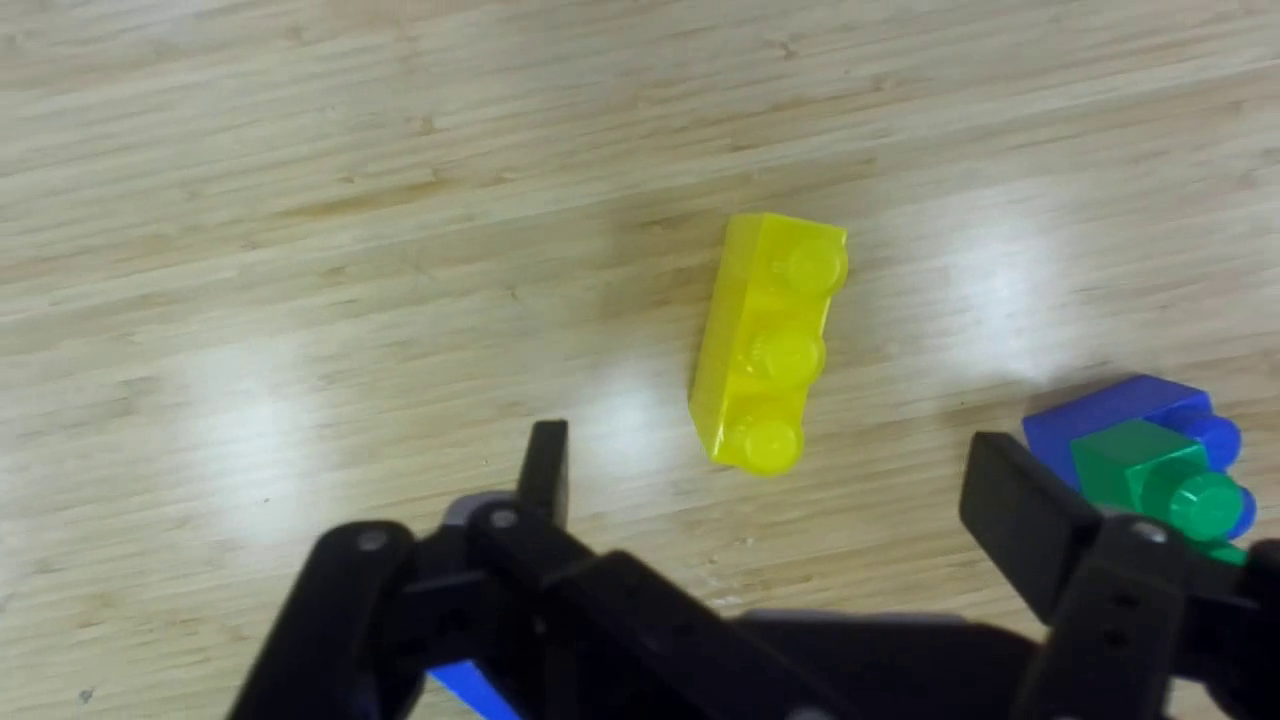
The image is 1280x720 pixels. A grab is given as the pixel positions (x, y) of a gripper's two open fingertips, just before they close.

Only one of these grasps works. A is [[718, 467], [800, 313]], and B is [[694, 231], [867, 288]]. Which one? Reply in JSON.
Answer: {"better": "B", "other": "slips"}

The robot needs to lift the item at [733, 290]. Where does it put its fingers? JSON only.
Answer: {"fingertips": [[700, 320], [834, 349]]}

